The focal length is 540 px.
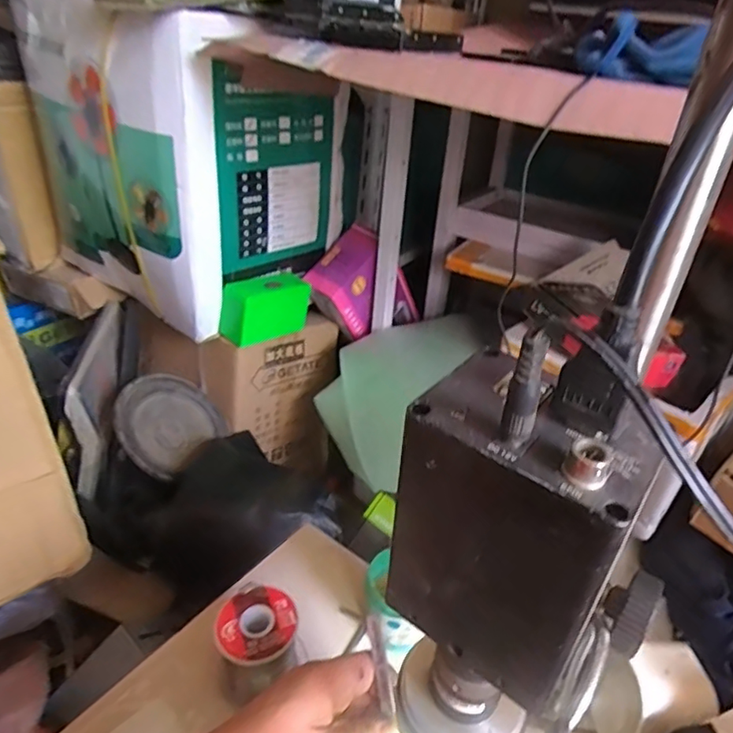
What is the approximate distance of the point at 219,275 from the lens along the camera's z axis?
2.949 ft

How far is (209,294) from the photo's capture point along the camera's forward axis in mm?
910

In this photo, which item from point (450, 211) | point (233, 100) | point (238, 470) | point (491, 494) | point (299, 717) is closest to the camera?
point (491, 494)

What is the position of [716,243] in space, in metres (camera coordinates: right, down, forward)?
(0.555, -0.196, 0.835)

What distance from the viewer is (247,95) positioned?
0.791 meters

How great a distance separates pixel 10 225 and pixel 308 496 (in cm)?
84.2

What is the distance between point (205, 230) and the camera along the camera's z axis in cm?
84.7

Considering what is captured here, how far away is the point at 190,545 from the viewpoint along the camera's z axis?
2.725 ft

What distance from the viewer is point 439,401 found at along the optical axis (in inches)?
6.25

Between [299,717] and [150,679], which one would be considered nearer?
[299,717]

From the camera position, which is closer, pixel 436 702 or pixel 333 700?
pixel 436 702

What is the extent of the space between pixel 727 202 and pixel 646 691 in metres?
0.755

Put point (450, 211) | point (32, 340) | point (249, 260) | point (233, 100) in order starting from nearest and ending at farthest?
point (233, 100) → point (249, 260) → point (450, 211) → point (32, 340)

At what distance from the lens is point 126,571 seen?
0.855m

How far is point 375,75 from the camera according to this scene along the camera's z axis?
0.587 meters

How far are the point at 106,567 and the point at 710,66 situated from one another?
0.947 m

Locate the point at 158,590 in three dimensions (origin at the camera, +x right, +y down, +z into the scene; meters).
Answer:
(-0.312, 0.338, 0.840)

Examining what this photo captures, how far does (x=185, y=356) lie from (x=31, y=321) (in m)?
0.580

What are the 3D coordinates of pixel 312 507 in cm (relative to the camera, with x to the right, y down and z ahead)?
(-7.9, 20.9, 81.6)

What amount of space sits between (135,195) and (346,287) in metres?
0.385

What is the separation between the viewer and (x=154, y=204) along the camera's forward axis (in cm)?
83.9

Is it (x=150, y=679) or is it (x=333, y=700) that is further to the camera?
(x=150, y=679)

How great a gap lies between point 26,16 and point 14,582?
2.506 ft
